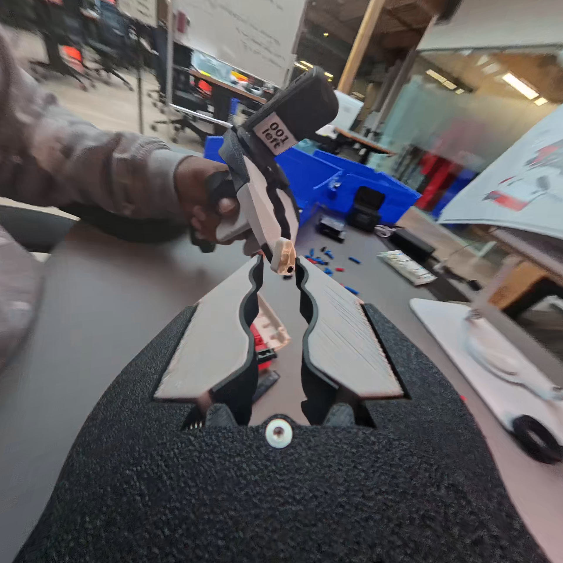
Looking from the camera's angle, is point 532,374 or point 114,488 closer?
point 114,488

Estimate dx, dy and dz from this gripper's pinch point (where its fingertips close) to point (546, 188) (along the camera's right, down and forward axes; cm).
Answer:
(29.9, -9.1, 11.3)

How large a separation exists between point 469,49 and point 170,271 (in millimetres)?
6162

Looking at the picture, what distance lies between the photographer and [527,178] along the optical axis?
291mm

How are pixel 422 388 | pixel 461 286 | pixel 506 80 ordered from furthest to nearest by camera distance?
1. pixel 506 80
2. pixel 461 286
3. pixel 422 388

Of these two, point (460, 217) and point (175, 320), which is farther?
point (460, 217)

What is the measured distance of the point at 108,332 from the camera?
8.09 inches

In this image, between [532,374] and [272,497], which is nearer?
[272,497]

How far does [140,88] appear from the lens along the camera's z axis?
1.886m

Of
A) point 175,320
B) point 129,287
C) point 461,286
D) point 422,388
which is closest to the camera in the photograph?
point 422,388

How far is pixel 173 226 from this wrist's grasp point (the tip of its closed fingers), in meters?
0.258

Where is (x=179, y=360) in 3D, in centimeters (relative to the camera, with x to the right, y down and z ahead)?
(-3.1, 2.4, 7.2)

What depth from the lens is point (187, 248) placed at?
329 mm

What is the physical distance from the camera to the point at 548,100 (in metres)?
3.067

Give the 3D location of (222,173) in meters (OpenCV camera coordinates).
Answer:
(-0.051, -0.094, 0.204)

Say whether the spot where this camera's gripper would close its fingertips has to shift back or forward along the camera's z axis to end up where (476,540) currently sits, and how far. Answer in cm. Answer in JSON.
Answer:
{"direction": "back", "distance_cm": 11.4}

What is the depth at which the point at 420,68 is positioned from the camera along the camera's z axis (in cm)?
480.0

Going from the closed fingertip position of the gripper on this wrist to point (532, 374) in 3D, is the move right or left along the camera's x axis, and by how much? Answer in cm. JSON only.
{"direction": "right", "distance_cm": 37.2}

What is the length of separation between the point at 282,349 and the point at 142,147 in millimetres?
270

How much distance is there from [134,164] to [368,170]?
77.5 centimetres

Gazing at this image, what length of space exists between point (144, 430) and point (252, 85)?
3.365 meters

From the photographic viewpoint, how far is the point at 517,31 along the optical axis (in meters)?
3.253

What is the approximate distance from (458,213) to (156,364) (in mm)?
430

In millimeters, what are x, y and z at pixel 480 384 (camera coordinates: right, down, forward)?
(252, 130, 299)

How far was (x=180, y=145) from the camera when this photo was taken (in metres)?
2.840

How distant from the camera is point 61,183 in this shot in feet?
0.894

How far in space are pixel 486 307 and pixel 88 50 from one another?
690.0 cm
